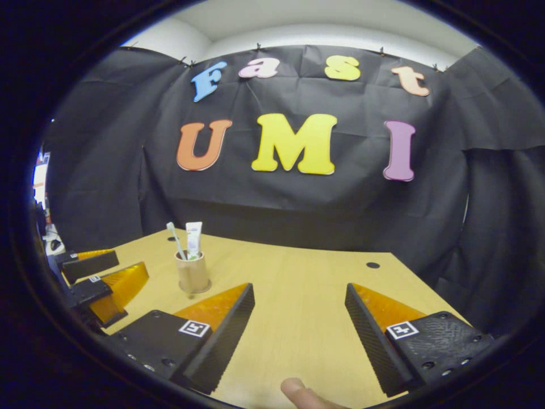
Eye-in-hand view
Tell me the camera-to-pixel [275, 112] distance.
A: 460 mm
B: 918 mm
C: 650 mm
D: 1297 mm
C

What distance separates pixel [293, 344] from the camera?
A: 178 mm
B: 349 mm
A

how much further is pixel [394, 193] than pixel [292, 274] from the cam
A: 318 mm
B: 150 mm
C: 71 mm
B

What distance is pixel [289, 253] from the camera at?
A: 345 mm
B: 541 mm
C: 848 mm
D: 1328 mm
B

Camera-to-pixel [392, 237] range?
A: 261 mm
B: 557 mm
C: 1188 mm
B

